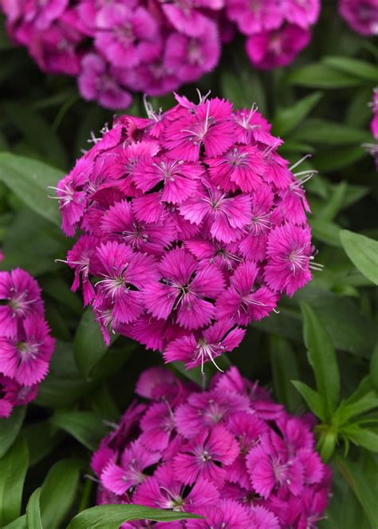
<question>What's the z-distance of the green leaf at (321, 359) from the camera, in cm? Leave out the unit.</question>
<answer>33.6</answer>
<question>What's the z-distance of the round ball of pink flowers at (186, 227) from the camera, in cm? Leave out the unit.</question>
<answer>29.0</answer>
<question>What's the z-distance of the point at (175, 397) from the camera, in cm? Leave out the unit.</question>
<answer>33.7</answer>
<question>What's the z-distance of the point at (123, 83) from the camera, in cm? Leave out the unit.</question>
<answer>40.7</answer>
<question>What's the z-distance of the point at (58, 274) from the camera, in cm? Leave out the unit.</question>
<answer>37.6</answer>
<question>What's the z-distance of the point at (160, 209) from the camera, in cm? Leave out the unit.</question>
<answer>28.9</answer>
